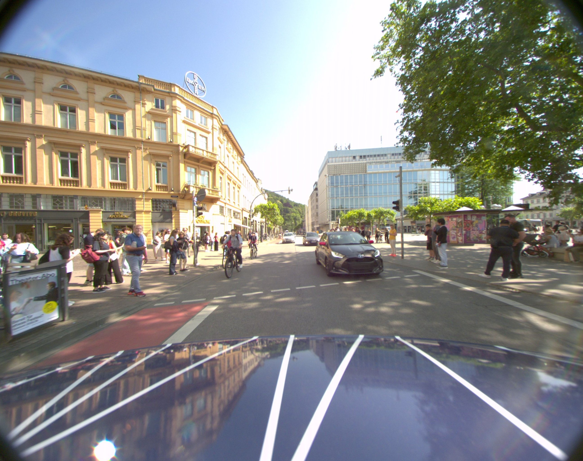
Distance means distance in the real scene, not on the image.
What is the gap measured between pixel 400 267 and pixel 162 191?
2232cm

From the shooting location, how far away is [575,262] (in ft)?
26.0

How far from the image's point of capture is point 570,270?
719 cm

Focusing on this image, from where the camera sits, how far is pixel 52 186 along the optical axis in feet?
57.0

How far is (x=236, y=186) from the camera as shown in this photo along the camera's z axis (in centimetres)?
3356

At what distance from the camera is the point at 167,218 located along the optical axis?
20.8 m

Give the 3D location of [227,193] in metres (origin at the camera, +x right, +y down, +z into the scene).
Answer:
(-9.13, -5.48, 28.46)

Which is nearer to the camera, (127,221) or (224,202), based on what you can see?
(127,221)

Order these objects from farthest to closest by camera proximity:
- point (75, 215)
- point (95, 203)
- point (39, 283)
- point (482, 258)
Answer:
point (95, 203) > point (75, 215) > point (482, 258) > point (39, 283)

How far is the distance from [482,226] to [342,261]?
1732 cm

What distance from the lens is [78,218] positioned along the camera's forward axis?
1810 centimetres

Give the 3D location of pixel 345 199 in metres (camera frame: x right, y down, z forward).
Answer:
(19.26, -11.97, 74.10)

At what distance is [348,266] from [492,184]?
6554 centimetres

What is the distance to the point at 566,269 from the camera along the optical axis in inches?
290

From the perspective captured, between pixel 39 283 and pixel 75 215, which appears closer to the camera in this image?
pixel 39 283

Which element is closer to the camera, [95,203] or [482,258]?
[482,258]

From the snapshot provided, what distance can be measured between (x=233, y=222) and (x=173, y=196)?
11041mm

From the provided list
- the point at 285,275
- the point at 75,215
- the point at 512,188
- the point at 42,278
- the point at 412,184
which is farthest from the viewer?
the point at 412,184

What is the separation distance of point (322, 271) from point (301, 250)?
918 cm

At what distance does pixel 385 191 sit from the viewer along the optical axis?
72298mm

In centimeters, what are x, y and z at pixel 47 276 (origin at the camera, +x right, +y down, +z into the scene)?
(-470, 83, 392)

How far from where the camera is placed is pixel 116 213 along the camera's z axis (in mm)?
19019

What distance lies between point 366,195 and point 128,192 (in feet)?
225
